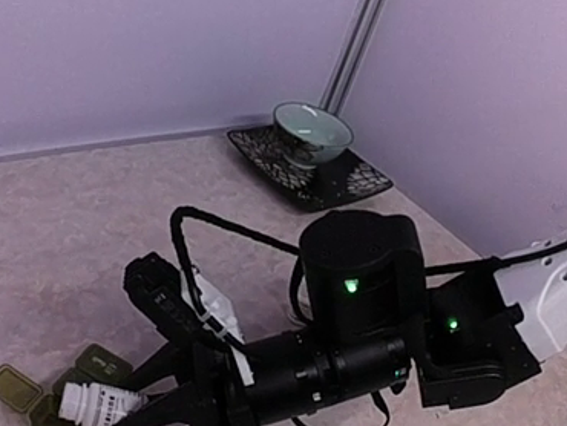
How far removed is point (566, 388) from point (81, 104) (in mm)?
699

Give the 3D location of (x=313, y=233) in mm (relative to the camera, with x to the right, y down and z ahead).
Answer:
(17, 12, 311)

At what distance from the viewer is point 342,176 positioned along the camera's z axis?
2.597 feet

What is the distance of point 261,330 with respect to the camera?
1.682ft

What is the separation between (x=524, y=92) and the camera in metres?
0.736

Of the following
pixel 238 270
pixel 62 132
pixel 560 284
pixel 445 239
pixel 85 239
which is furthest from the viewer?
pixel 445 239

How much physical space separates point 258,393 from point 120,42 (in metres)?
0.495

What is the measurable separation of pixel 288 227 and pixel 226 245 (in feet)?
0.323

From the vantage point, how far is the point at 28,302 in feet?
1.454

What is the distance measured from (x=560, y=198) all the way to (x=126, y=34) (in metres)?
0.647

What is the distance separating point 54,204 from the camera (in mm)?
560

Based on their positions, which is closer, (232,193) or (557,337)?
(557,337)

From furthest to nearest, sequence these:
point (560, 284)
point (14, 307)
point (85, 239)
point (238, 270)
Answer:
point (238, 270), point (85, 239), point (14, 307), point (560, 284)

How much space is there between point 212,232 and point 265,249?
2.52 inches

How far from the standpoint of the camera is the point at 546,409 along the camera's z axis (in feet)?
1.722

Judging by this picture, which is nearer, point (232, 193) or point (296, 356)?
point (296, 356)

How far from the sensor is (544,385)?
559mm

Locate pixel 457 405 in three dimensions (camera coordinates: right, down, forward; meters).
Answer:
(0.113, 0.127, 0.328)

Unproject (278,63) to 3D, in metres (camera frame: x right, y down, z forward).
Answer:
(-0.010, -0.240, 0.851)

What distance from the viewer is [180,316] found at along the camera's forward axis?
295mm

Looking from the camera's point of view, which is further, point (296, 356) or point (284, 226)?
point (284, 226)

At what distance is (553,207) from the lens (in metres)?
0.738

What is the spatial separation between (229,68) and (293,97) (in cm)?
16.9
